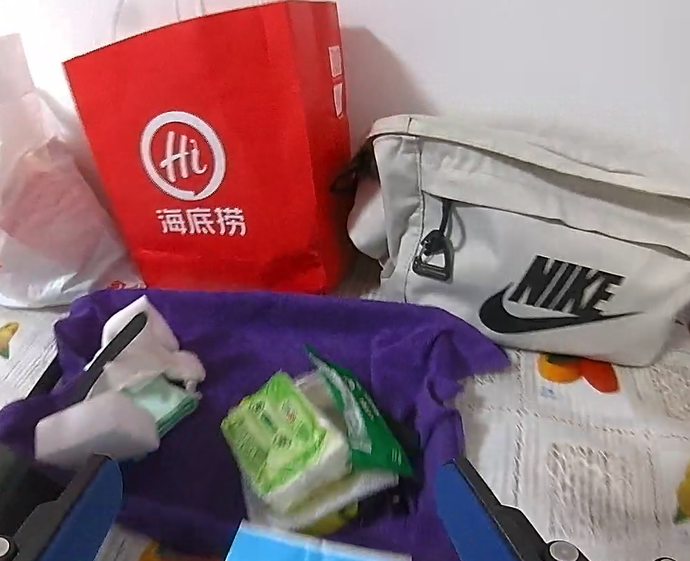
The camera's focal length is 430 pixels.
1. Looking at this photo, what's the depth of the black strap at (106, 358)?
The camera is 27.3 centimetres from the black strap at (106, 358).
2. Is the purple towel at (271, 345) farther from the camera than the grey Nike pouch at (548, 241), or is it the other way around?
That would be the purple towel.
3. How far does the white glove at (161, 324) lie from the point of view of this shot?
The depth is 33.7 centimetres.
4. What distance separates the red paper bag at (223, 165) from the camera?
It's roughly 33.8 centimetres from the lens.
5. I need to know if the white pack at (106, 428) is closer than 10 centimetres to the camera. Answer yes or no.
no
